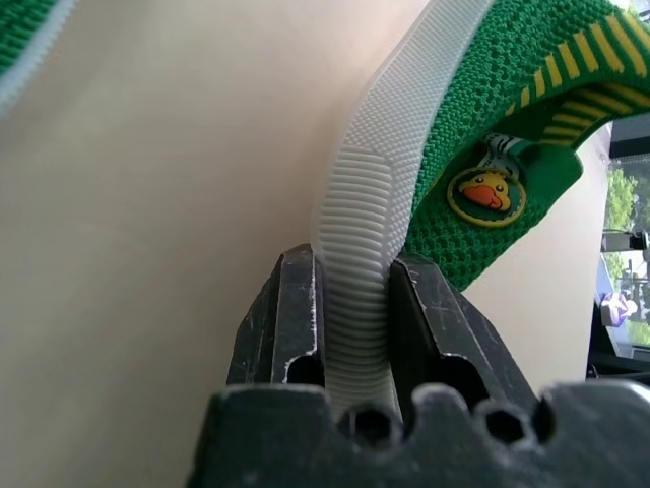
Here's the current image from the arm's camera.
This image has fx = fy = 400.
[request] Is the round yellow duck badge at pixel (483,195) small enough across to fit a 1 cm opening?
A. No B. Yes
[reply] A
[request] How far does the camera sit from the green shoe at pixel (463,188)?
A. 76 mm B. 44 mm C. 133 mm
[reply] C
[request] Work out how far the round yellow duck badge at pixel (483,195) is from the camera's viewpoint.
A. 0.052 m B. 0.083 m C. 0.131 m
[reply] C
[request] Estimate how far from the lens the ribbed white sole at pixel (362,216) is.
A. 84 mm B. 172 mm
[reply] A
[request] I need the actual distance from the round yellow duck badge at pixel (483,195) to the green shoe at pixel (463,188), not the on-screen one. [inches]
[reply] 0.3 in.
